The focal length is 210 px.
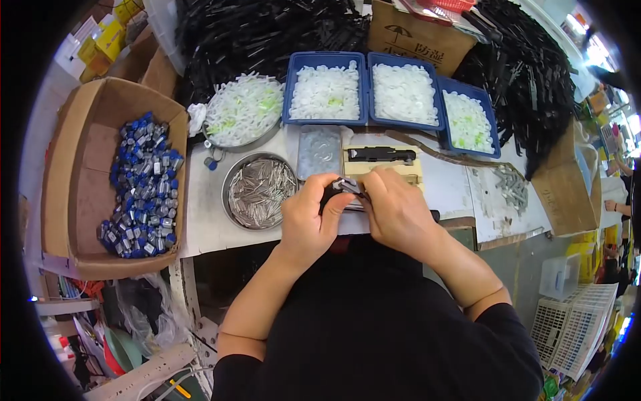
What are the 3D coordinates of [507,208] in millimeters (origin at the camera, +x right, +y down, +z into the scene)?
(398, 9, 349)

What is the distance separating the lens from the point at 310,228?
0.20 meters

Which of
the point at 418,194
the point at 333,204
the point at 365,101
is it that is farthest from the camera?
the point at 365,101

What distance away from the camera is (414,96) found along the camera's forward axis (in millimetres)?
336

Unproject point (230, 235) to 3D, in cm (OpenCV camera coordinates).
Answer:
(-18.4, 5.6, 32.8)

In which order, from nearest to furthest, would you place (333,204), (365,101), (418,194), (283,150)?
(333,204) < (418,194) < (365,101) < (283,150)

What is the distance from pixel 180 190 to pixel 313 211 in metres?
0.30

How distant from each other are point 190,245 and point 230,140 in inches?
8.66

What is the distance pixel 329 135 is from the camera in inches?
14.41

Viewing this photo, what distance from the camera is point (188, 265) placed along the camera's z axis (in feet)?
1.13

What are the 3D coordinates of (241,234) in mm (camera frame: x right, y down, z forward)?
(-164, 54, 332)

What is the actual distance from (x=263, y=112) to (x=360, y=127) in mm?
187

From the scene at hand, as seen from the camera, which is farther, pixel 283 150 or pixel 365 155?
pixel 283 150

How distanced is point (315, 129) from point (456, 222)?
1.041 ft

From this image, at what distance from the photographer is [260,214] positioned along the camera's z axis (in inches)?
13.16

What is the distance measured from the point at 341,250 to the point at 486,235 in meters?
0.71

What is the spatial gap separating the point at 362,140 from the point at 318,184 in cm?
19.6

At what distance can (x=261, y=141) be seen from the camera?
35.6cm

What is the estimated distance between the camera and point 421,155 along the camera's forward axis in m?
0.37

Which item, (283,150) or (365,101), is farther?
(283,150)

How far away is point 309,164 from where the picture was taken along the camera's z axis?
0.35 metres

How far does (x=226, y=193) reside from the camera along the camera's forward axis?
33.8 centimetres

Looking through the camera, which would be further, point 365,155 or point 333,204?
point 365,155
